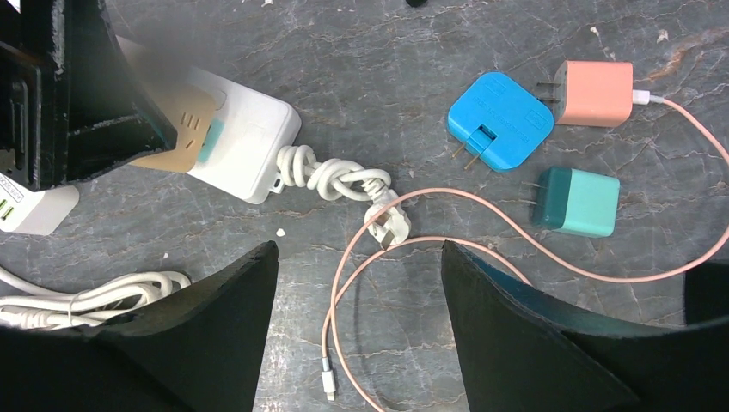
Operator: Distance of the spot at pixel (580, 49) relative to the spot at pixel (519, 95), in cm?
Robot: About 7.0 centimetres apart.
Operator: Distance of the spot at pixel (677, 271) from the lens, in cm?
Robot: Approximately 23.1 centimetres.
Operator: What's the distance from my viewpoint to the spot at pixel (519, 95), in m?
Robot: Approximately 0.265 metres.
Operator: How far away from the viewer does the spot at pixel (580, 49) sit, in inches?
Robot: Depth: 11.1 inches.
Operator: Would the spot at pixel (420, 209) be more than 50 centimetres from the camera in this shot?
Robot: No.
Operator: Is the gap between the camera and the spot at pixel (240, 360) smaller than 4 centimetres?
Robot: No.
